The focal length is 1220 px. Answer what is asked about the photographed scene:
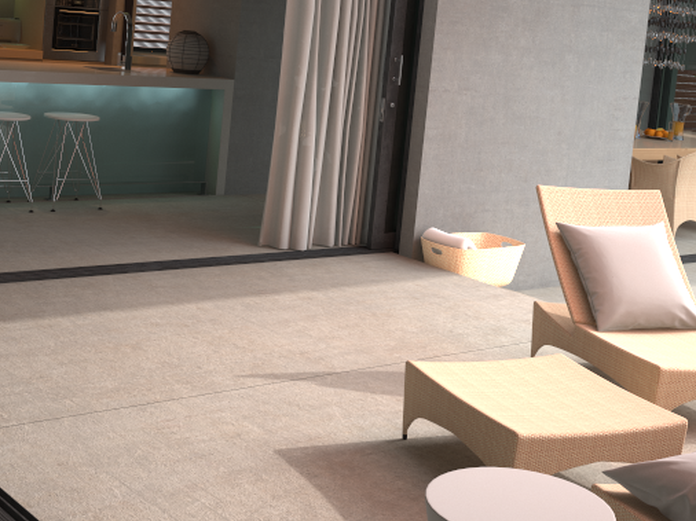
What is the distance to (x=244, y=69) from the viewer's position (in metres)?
9.31

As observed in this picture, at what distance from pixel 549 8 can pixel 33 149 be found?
3726 mm

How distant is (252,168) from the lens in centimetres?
958

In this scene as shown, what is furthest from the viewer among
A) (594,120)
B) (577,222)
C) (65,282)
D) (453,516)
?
(594,120)

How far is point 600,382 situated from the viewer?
15.1 feet

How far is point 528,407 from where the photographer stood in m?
4.27

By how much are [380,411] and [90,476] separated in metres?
1.30

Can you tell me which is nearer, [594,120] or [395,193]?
[395,193]

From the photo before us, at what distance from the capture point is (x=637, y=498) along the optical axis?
139 inches

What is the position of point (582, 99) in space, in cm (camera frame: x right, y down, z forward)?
(169, -115, 863)

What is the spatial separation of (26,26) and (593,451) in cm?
794

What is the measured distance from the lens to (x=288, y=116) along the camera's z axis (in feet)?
24.7

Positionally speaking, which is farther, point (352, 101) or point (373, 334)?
point (352, 101)

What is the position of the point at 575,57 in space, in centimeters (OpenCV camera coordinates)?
(161, -144, 848)

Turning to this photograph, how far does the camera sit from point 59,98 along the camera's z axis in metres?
8.57

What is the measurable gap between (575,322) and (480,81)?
2.89 metres

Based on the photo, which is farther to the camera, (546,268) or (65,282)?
(546,268)

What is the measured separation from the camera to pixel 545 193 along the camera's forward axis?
225 inches

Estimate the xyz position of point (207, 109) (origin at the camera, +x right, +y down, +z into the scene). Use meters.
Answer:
(-1.09, -1.17, 9.37)

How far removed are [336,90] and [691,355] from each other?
3.26 m

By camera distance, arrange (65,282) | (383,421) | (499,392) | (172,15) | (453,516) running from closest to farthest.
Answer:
(453,516)
(499,392)
(383,421)
(65,282)
(172,15)

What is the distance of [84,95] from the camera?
8.69 m

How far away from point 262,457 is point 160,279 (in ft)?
8.29
